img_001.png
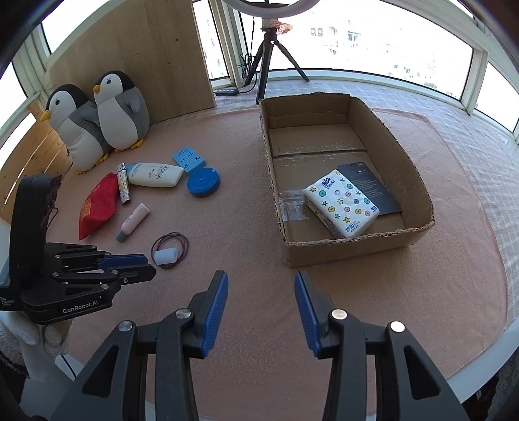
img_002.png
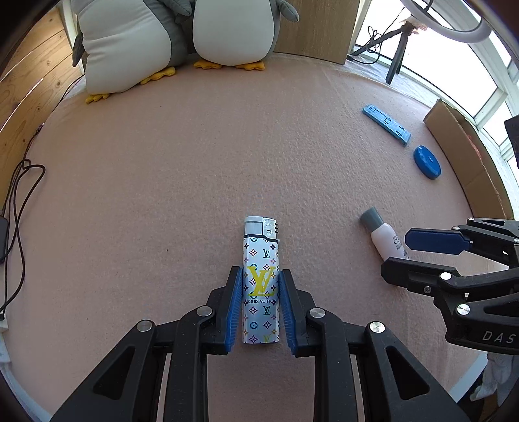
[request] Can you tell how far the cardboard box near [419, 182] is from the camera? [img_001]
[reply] 170 mm
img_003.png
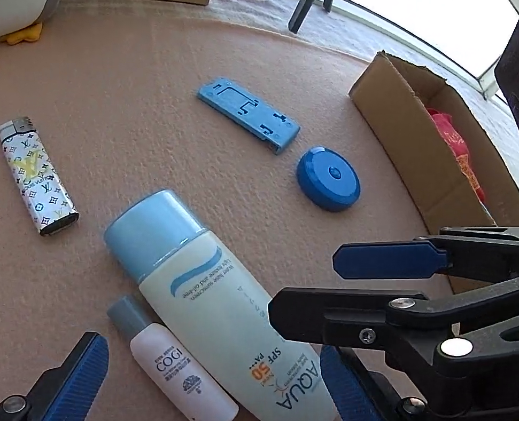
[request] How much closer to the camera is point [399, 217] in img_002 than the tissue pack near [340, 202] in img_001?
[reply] 39 mm
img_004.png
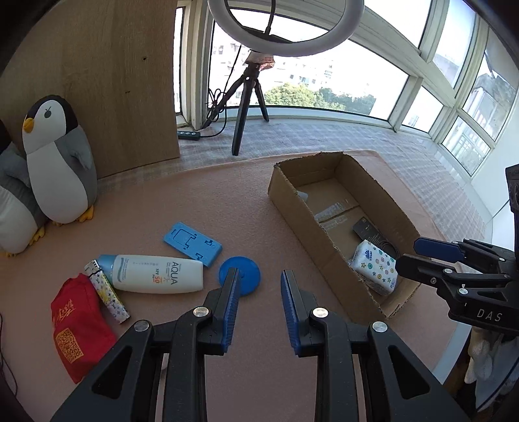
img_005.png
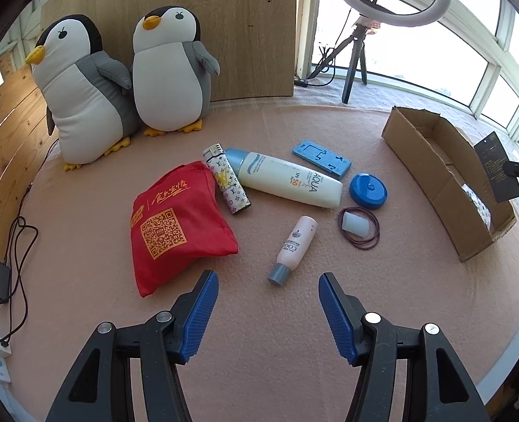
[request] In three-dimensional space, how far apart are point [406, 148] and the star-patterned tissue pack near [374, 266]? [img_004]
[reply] 736 mm
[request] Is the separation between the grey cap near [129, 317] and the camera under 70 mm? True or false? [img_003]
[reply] false
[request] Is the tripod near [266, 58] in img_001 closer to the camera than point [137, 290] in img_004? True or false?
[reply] false
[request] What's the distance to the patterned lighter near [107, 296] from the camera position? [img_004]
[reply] 169 mm
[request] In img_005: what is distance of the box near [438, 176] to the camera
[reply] 211 mm
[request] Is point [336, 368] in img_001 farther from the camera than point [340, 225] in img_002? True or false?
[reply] false
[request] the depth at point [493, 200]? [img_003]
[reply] 340 mm
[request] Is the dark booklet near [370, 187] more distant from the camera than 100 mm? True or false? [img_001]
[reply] true
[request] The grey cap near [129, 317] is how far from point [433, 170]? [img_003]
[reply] 259 mm
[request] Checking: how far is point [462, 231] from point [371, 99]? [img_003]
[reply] 196 mm
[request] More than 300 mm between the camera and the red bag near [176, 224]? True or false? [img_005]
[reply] false
